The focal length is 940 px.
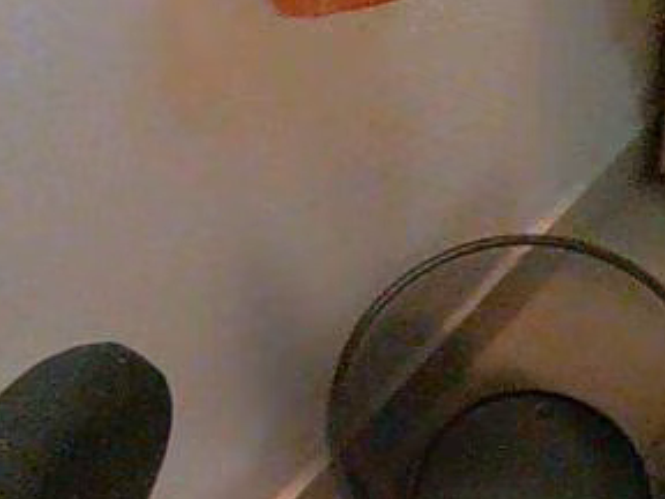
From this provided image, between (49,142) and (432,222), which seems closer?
(49,142)

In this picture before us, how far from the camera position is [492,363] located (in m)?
0.825

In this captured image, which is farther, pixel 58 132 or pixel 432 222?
pixel 432 222

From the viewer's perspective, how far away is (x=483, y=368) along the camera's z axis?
826mm

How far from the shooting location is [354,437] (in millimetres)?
738

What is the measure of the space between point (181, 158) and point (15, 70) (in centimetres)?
10.7

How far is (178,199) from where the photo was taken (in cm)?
48.5

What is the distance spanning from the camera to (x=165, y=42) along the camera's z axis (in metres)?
0.422

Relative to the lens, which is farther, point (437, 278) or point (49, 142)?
point (437, 278)

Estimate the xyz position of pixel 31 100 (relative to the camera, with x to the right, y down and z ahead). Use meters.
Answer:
(-0.121, -0.059, 0.390)

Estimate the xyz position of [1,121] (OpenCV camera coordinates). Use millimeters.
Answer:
(-131, -50, 386)

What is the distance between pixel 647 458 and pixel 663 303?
0.511ft

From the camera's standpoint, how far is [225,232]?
527 mm

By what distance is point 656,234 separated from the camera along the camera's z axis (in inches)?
34.10

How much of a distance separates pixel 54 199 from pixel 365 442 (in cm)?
40.6

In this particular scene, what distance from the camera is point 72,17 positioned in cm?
38.4

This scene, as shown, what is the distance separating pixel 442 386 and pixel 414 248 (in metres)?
0.160

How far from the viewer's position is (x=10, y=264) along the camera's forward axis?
1.399 ft

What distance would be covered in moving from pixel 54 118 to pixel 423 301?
0.396 meters

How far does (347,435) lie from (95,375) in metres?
0.649

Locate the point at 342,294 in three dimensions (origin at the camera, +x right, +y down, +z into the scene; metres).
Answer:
(0.008, 0.033, 0.670)
